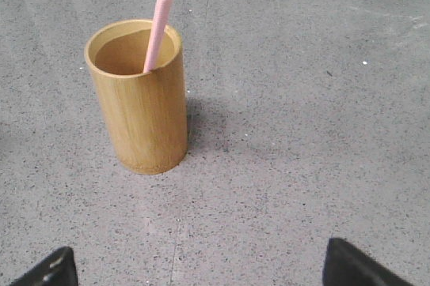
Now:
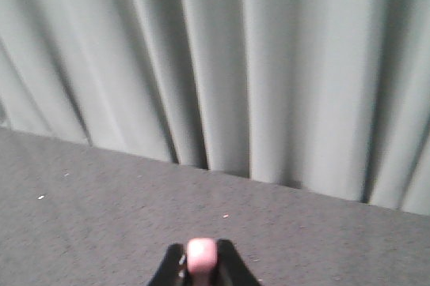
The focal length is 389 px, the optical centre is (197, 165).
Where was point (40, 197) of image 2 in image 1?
out of view
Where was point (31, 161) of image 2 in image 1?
out of view
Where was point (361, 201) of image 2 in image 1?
out of view
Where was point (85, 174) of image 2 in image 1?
out of view
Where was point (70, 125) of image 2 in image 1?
out of view
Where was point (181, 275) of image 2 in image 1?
on the gripper
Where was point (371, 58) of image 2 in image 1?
out of view
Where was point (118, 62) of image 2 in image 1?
out of view
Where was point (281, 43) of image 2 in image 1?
out of view
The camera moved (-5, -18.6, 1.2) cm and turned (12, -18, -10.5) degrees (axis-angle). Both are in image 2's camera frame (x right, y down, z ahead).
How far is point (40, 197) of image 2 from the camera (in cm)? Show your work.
Match in image 1: out of view, so can't triangulate
Depth ≈ 73.6 cm
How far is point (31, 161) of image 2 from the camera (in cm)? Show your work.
Match in image 1: out of view, so can't triangulate
Depth ≈ 83.2 cm
